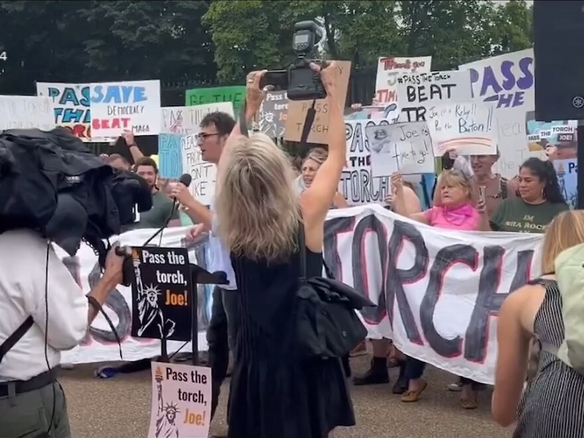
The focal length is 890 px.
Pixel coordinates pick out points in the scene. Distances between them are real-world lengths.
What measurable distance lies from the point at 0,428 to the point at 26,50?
16.9 meters

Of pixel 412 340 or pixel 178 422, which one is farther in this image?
pixel 412 340

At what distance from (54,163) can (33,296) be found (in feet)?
1.49

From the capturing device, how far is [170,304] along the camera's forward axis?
4067mm

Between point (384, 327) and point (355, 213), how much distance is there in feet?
2.73

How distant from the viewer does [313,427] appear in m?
3.33

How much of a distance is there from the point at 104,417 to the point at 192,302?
223cm

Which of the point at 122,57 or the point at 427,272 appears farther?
the point at 122,57

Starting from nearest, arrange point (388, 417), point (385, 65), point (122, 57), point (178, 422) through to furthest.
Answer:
point (178, 422) < point (388, 417) < point (385, 65) < point (122, 57)

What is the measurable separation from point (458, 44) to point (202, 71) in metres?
5.91

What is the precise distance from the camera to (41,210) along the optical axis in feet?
9.42

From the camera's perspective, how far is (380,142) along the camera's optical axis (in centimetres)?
681

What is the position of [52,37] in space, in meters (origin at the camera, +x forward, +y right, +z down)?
(19.59, -5.27, -4.00)

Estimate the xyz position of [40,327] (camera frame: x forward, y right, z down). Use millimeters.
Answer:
(2929, -831, 359)

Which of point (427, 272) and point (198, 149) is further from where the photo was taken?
point (198, 149)

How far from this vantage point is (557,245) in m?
3.01

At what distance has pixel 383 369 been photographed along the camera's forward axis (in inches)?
255

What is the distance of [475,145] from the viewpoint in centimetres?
714

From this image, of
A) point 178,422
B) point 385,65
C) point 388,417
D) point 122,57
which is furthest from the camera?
point 122,57

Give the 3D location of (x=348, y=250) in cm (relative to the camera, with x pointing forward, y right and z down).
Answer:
(629, 40, 22)

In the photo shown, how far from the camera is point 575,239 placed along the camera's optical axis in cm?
298

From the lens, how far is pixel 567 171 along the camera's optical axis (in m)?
8.02

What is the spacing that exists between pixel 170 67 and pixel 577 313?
1808cm
